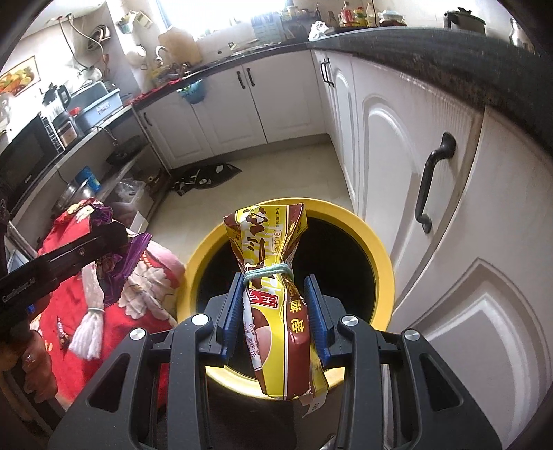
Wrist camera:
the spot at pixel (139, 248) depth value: 131 mm
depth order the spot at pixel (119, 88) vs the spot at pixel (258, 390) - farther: the spot at pixel (119, 88)
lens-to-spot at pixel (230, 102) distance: 1165 mm
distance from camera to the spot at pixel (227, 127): 1305 mm
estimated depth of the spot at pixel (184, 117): 1227 mm
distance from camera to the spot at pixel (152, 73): 1293 mm
